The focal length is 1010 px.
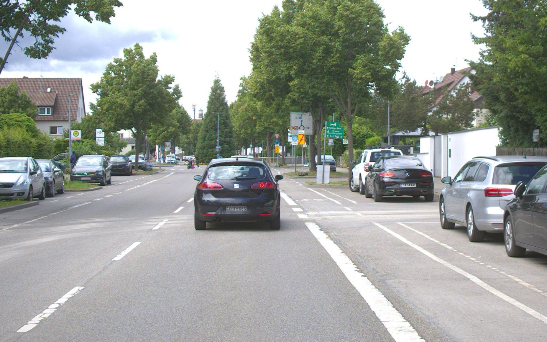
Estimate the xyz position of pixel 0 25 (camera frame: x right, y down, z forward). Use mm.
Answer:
(-8045, -4248, 29774)

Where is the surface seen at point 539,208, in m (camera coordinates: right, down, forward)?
(3.58, 0.50, 13.60)

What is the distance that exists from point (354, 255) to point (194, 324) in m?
6.61

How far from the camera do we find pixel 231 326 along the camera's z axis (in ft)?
29.6

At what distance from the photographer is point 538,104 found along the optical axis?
1174 inches

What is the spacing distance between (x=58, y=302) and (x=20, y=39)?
19821mm

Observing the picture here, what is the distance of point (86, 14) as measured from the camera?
2895 cm

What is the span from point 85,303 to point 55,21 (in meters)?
22.0

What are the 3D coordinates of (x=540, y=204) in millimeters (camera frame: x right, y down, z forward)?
(3621, 450, 13701)

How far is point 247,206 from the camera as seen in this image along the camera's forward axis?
62.7 ft

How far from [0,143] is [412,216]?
95.4ft

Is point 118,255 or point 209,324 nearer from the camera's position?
point 209,324

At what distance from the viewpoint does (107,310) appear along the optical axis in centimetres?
990

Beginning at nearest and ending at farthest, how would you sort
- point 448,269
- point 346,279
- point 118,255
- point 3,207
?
point 346,279 < point 448,269 < point 118,255 < point 3,207

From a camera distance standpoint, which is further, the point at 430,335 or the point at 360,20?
the point at 360,20

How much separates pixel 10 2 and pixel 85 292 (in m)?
20.9

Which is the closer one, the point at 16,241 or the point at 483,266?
the point at 483,266

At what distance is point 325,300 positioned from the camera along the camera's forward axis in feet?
35.1

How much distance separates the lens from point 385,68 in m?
44.2

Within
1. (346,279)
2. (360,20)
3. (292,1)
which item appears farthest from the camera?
(292,1)

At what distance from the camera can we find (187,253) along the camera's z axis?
51.8ft

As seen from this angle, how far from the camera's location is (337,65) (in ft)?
146

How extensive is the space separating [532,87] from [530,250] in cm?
1503
